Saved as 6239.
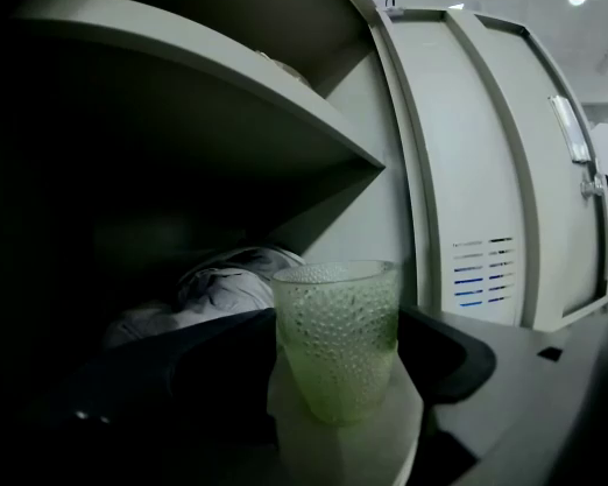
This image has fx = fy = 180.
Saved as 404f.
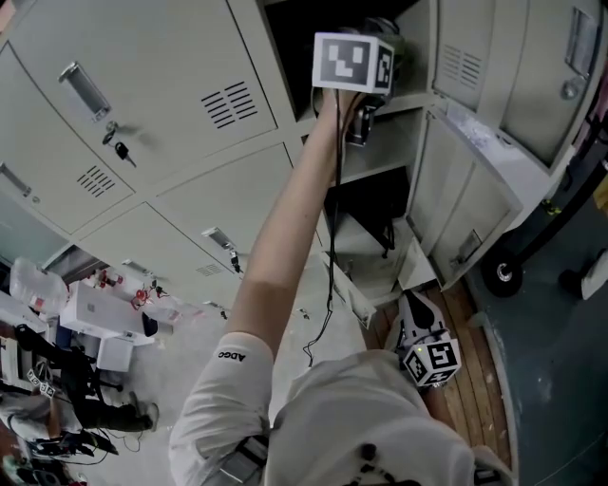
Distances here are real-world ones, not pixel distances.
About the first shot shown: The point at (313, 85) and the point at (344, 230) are 10in apart.
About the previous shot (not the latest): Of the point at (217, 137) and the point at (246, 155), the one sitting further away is the point at (246, 155).
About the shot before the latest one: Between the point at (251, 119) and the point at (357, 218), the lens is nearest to the point at (251, 119).
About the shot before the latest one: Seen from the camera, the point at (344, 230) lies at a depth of 9in.
